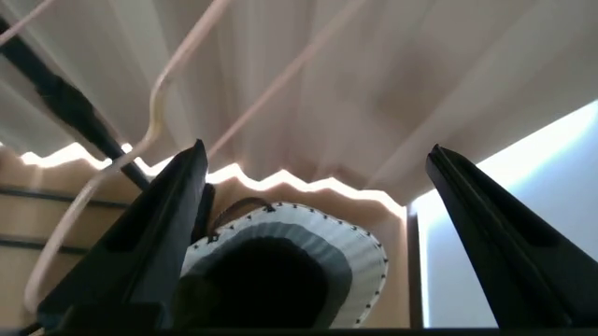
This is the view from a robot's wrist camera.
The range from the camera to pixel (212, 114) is 75.5 centimeters.
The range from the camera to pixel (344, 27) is 49.5 centimeters.
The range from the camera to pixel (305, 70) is 60.5 centimeters.
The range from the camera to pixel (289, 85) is 65.4 centimeters.
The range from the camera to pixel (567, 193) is 58.0 centimeters.
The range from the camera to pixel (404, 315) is 105.1 centimeters.
